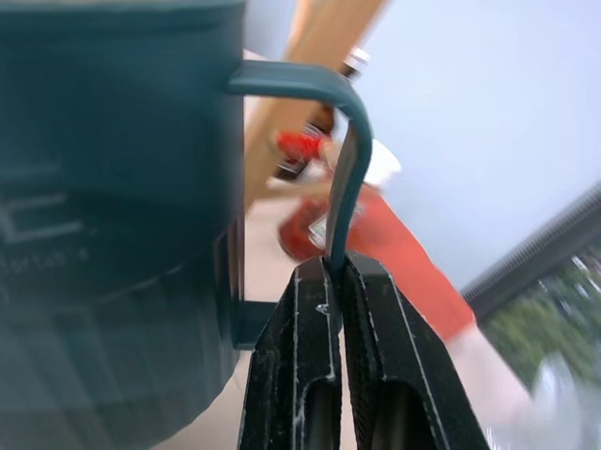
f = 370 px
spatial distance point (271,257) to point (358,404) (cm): 29.3
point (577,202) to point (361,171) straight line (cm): 56.6
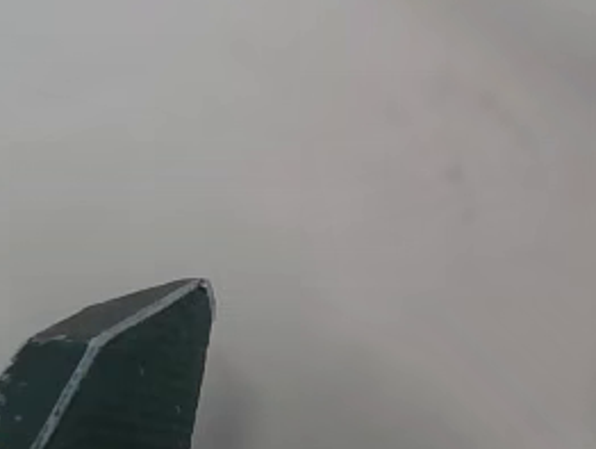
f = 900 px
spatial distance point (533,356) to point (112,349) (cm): 8.5
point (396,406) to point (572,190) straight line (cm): 6.2
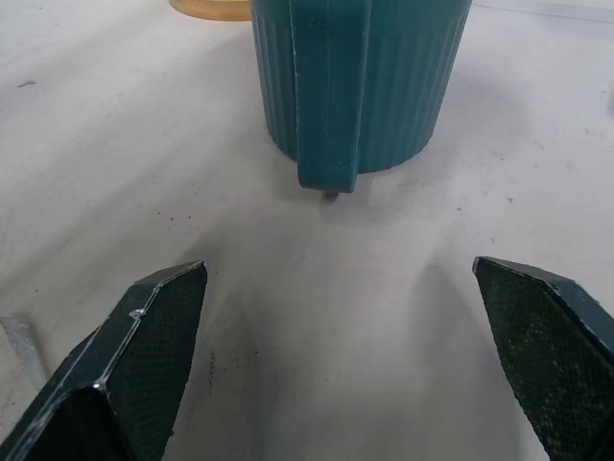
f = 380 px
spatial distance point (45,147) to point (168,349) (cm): 13.2
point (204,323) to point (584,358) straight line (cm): 8.5
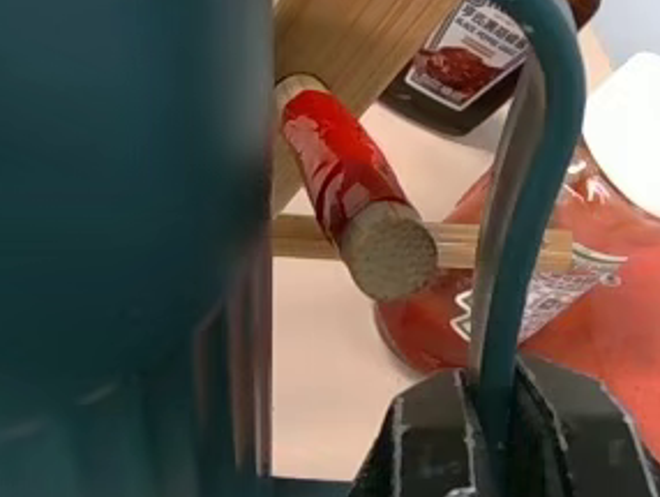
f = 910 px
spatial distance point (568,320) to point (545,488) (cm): 28.3
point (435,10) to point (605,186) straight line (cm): 14.0
